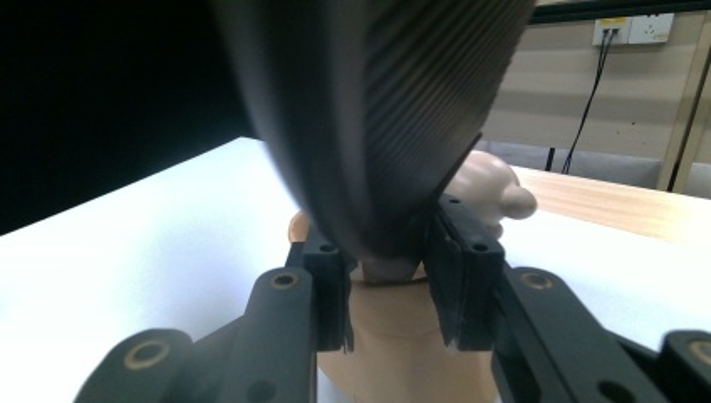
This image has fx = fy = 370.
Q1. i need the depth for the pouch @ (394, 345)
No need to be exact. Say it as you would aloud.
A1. One hundred three millimetres

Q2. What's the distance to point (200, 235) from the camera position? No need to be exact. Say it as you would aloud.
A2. Three hundred four millimetres

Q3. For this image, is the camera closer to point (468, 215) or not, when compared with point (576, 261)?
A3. Yes

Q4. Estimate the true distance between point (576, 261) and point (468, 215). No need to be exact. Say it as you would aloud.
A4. One hundred fifty-eight millimetres

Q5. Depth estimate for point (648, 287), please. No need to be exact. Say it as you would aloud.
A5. One hundred eighty-three millimetres

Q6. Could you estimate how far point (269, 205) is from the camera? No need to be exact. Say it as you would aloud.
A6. Three hundred thirty-one millimetres

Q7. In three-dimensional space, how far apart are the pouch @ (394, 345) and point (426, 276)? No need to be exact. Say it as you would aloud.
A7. Twenty-five millimetres

